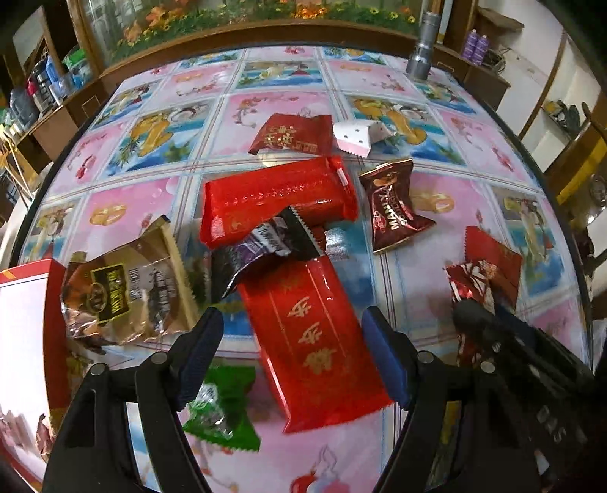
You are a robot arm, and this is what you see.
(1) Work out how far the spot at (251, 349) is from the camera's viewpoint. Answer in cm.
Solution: Roughly 12.2 cm
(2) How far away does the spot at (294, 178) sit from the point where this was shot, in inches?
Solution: Roughly 6.1 in
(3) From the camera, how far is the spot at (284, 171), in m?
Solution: Roughly 0.159 m
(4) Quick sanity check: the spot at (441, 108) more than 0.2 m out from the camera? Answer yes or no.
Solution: Yes
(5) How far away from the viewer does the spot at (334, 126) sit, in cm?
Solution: Roughly 17.8 cm
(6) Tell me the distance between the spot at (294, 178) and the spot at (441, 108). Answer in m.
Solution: Roughly 0.295 m
